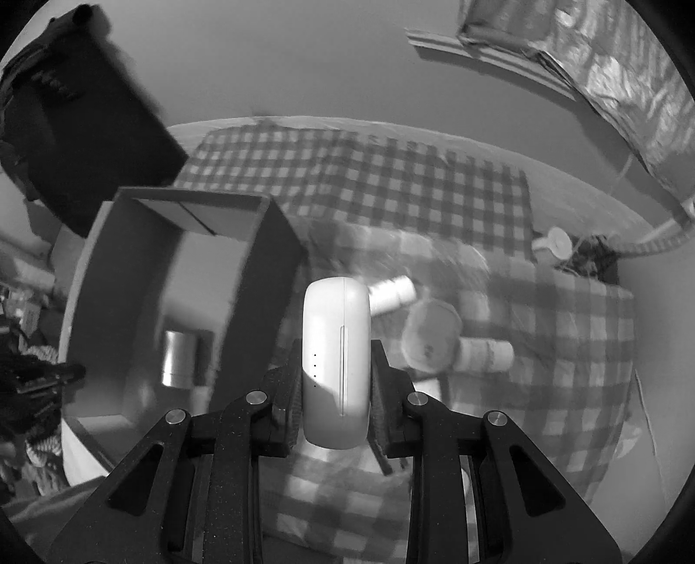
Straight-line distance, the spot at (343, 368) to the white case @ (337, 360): 0.4 centimetres.
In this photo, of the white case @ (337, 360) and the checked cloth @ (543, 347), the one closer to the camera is the white case.
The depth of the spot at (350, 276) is 27.7 centimetres.
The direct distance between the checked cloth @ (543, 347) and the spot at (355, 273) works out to 23.2 centimetres.
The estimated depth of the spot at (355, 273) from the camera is 27.8 centimetres.
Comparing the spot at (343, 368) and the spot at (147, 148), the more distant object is the spot at (147, 148).
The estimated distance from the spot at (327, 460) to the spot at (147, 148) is 123.7 centimetres.
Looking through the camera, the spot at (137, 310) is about 29.6 centimetres away.
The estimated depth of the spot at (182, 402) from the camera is 25.9 centimetres.
